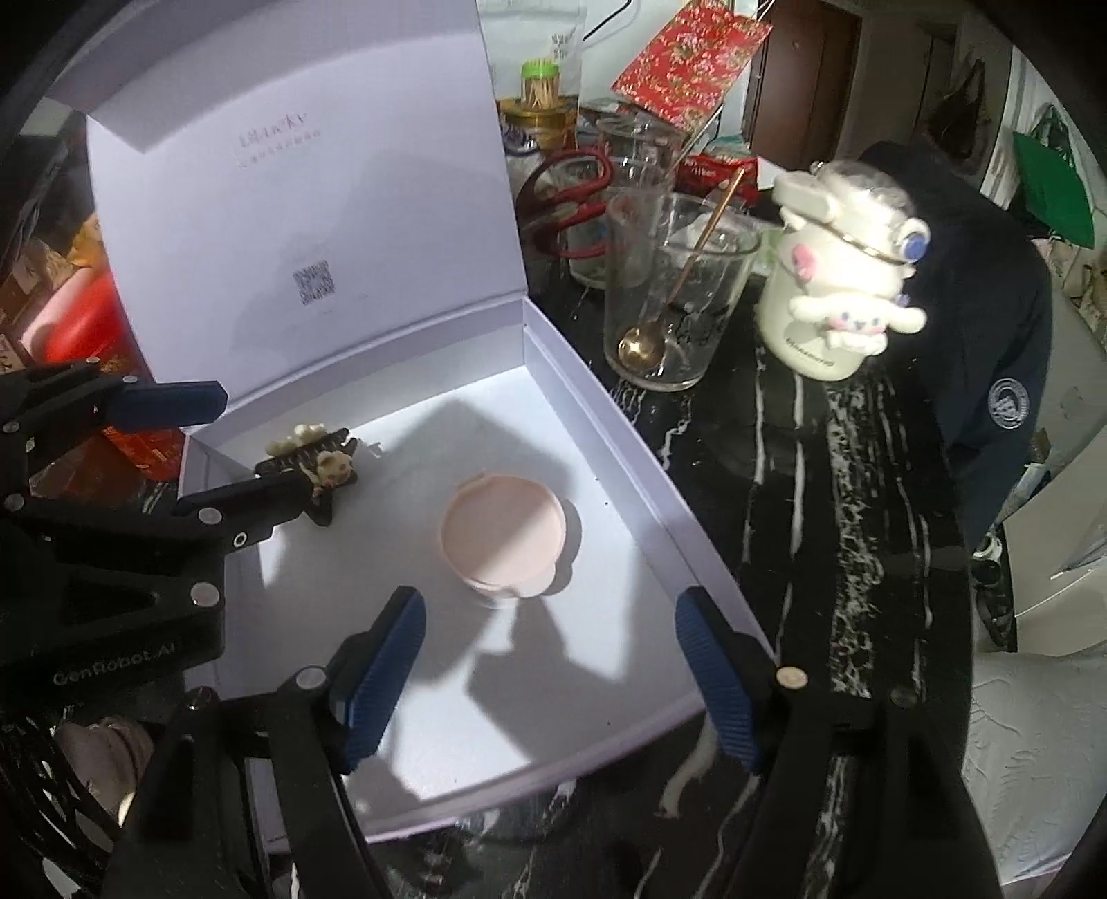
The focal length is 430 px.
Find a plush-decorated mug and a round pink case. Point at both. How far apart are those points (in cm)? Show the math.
Plush-decorated mug: at (840, 276), depth ≈ 19.6 cm
Round pink case: at (502, 543), depth ≈ 19.0 cm
Difference in the image plane ≈ 25.5 cm
Depth difference = 19.6 − 19.0 = 0.6 cm
Distance = √(difference in the image plane² + depth difference²) = √(25.5² + 0.6²) = 25.5 cm
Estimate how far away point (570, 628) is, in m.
0.187
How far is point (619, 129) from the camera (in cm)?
32.6
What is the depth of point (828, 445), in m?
0.246
